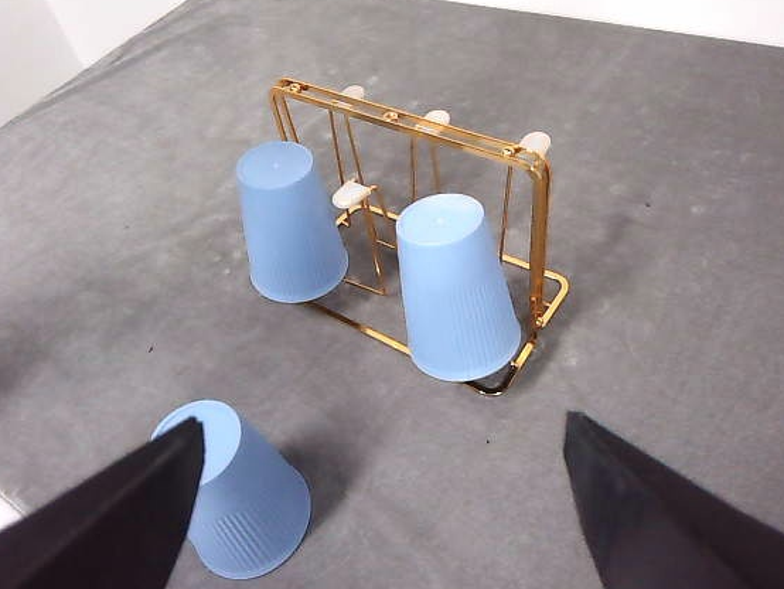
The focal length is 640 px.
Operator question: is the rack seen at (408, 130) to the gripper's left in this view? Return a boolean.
False
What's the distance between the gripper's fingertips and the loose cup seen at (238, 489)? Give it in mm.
271 millimeters.
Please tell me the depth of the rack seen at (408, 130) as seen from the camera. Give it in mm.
420 millimeters.
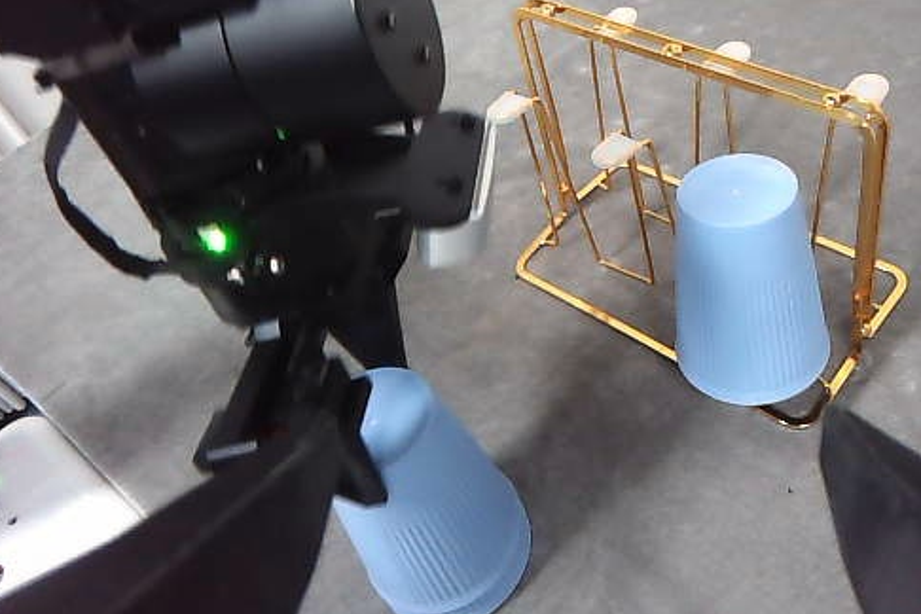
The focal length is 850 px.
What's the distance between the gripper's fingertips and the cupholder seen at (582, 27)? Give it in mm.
370 millimeters.
